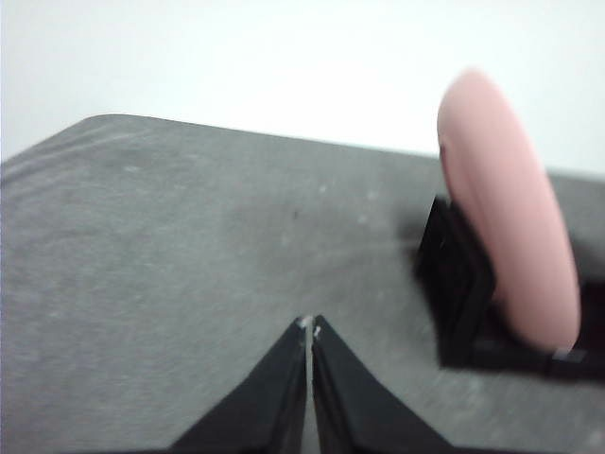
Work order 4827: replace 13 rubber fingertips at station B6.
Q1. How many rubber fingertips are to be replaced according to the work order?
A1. The work order calls for 13 rubber fingertips to be replaced.

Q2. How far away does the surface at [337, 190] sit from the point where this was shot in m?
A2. approx. 0.555 metres

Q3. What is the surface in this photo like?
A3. A flat, dark grey surface

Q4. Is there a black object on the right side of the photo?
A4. Yes, there is a black object on the right side.

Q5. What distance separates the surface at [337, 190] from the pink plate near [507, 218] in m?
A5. approx. 0.333 metres

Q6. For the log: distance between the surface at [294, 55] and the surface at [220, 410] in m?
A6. approx. 0.671 metres

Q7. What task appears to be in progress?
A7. The gripper may be approaching the pink item held in the black holder, although the exact task is not certain.

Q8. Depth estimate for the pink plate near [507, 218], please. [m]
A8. approx. 0.233 metres

